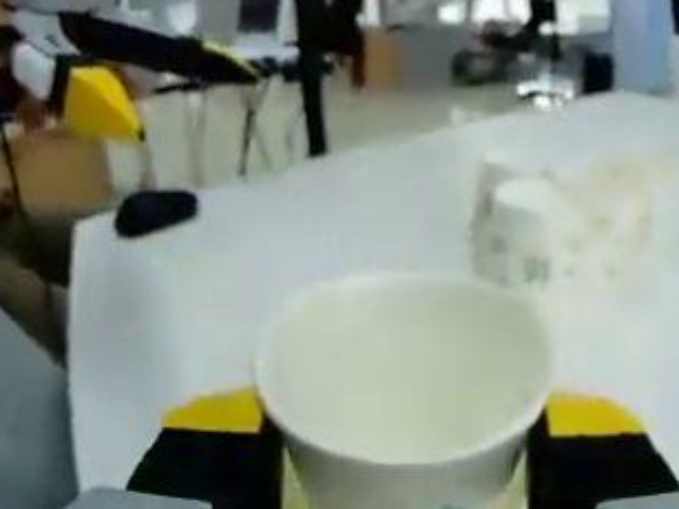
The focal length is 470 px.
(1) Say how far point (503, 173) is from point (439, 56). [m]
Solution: 5.073
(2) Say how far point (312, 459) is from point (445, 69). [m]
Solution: 5.357
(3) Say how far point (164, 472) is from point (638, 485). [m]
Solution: 0.085
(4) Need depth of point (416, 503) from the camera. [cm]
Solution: 8.4
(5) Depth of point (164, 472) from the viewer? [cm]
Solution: 7.7
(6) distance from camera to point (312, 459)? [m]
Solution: 0.086
